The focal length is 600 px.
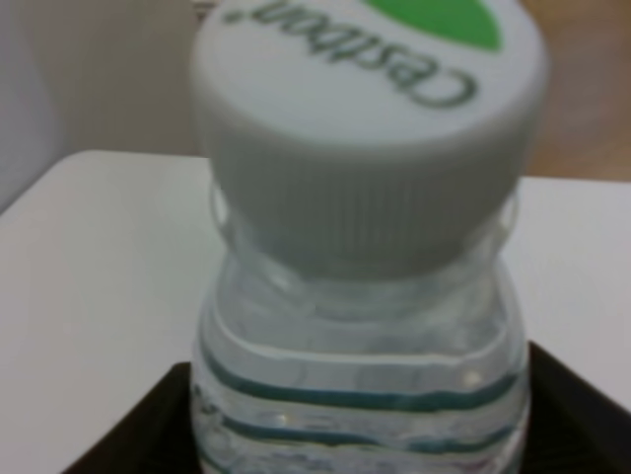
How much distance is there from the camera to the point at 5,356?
344 millimetres

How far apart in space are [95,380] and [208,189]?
187mm

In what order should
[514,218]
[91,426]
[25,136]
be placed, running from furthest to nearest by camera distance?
[25,136]
[514,218]
[91,426]

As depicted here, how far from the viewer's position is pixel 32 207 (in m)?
0.466

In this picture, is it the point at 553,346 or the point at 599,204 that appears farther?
the point at 599,204

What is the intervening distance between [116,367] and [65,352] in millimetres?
36

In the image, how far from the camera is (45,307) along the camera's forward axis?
0.374 metres

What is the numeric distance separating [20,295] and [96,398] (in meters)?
0.113

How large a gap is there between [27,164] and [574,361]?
44.1cm

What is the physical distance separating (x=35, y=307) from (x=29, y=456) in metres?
0.112

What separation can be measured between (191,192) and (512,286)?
0.251 metres

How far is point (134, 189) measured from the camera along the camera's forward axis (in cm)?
47.6

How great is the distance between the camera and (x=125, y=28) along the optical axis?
22.63 inches

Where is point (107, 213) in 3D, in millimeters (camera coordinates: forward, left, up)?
(451, 160, 20)

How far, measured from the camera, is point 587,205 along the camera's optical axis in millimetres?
406

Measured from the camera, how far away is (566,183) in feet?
1.407

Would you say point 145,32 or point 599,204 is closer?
point 599,204

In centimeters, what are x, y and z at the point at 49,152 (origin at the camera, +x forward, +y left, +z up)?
(52.6, 23.7, 7.7)

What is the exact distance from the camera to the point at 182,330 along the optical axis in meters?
0.348

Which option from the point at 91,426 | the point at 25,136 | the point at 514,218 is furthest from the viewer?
the point at 25,136

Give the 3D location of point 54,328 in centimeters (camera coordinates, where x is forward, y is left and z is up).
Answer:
(35.9, 15.8, -5.2)

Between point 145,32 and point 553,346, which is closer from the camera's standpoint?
point 553,346

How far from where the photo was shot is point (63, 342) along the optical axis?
1.146 feet
